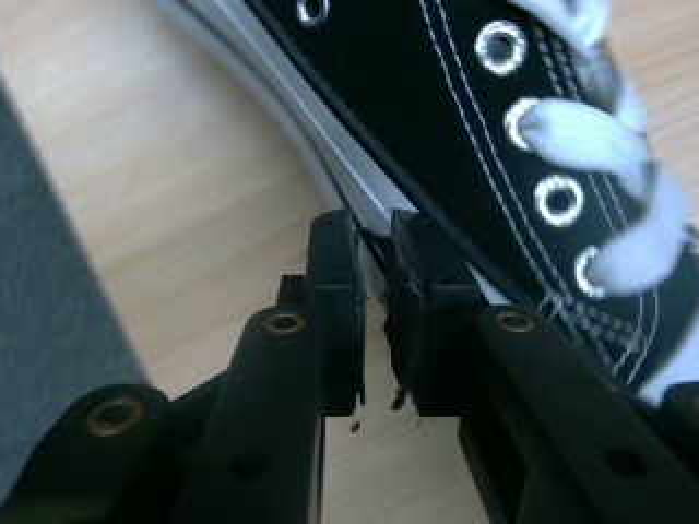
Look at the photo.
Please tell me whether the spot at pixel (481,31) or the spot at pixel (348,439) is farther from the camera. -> The spot at pixel (348,439) sits farther back.
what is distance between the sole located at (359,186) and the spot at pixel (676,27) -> Straight line: 0.138 metres.
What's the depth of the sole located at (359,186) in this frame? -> Roughly 0.131 metres from the viewpoint.
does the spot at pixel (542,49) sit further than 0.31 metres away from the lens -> no
